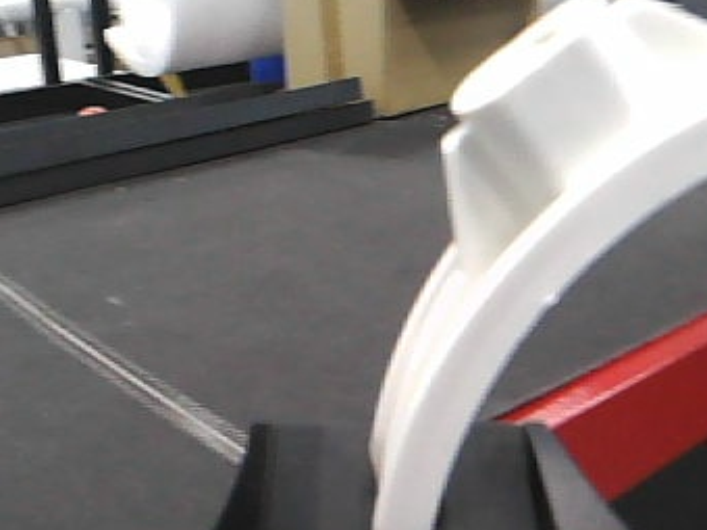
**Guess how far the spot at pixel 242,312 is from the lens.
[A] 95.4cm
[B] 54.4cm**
[A]

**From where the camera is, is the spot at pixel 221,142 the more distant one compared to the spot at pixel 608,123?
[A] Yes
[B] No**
[A]

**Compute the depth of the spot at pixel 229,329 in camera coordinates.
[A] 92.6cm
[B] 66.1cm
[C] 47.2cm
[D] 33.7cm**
[A]

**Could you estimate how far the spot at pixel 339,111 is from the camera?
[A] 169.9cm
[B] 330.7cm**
[A]

